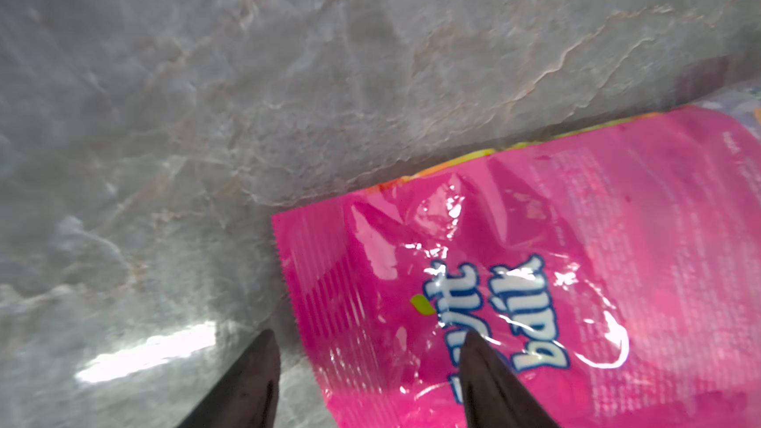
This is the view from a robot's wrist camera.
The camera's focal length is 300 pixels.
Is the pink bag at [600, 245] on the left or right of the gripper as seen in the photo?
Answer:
right
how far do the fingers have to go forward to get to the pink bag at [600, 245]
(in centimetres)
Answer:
2
